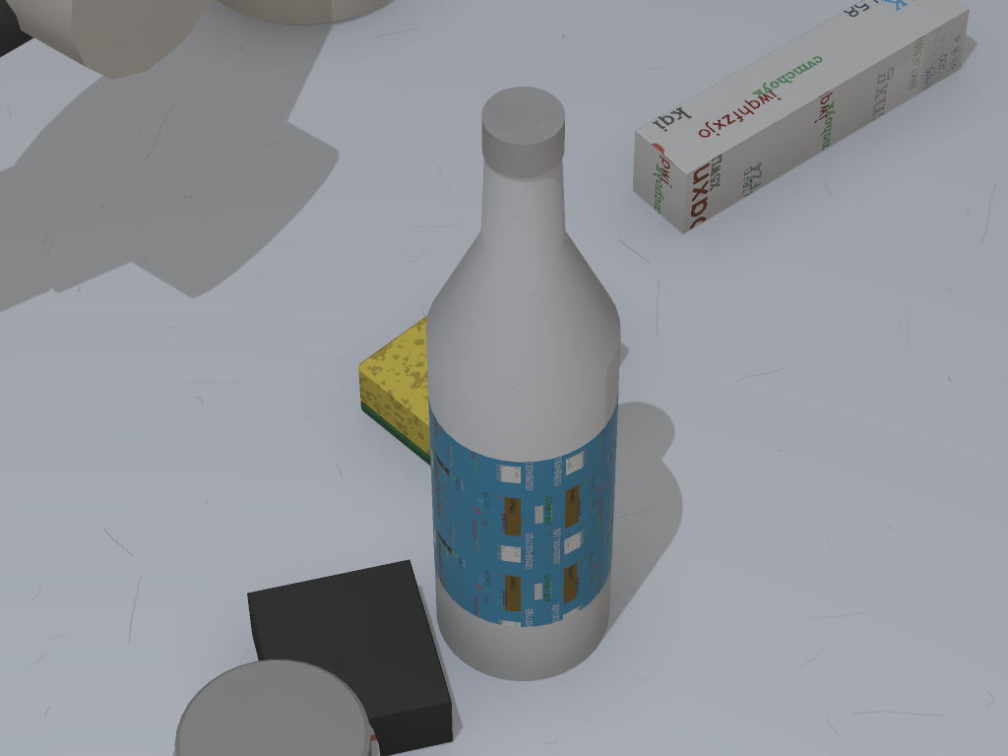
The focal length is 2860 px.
**Say which is more distant from the camera: the box at pixel (793, 104) or the bottle at pixel (523, 415).**
box

**From this vantage point, how far off is point (421, 359) in feet?**
4.3

**depth of point (446, 605)
I need it in feet.**
4.0

**how far away is point (761, 263) from the camera in this shot
I need it in feet.**
4.6

**i need the depth for point (296, 720)
I need it in feet.**
3.6

